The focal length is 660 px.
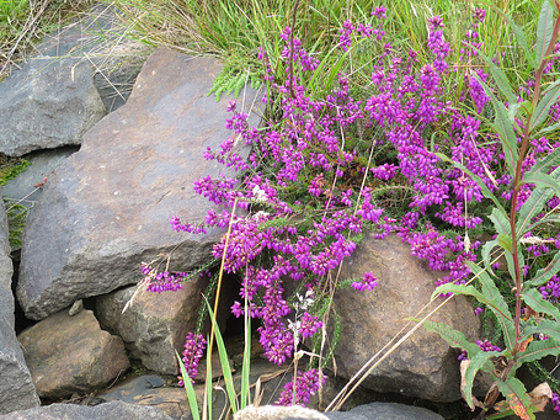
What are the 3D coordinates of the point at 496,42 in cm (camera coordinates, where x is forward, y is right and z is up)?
(298, 99, 76)

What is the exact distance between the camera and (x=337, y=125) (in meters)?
2.84

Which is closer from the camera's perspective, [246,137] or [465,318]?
[465,318]

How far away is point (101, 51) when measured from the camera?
164 inches

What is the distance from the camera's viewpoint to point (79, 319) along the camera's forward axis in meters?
3.00

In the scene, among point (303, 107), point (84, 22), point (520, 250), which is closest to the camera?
point (520, 250)

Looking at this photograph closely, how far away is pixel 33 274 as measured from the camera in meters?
3.00

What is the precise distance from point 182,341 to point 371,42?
163cm

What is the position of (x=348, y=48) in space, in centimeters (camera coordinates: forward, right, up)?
(296, 31, 73)

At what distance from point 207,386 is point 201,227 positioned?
3.13ft

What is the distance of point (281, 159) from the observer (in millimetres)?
2796

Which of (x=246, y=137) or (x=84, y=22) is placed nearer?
(x=246, y=137)

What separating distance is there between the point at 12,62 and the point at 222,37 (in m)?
1.50

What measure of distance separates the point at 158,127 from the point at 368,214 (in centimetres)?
150

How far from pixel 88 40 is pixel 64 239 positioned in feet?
5.93

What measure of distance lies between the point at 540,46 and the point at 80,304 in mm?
2289

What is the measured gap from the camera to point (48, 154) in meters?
3.79

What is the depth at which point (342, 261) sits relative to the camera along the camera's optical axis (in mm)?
2612

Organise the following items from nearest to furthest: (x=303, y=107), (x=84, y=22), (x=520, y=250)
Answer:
1. (x=520, y=250)
2. (x=303, y=107)
3. (x=84, y=22)

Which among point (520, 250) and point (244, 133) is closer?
point (520, 250)

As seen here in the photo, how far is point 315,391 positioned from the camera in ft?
7.88

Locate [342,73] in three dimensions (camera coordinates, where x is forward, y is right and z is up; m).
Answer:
(3.17, 0.30, 0.66)

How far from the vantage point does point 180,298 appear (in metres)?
2.87
